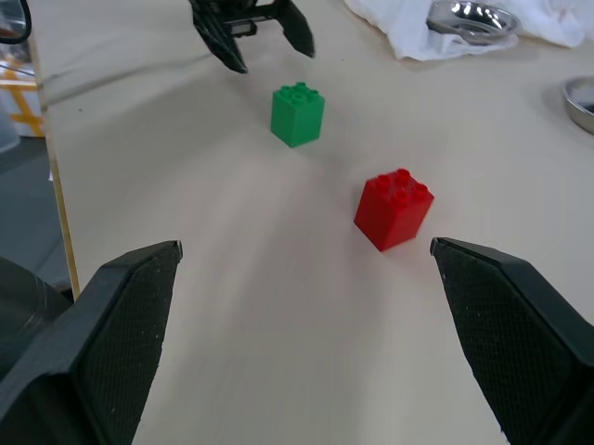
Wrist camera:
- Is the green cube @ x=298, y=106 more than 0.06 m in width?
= nope
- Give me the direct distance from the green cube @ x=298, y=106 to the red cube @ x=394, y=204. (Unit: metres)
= 0.121
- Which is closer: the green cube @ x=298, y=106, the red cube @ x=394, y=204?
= red cube
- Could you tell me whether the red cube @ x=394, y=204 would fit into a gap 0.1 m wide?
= yep
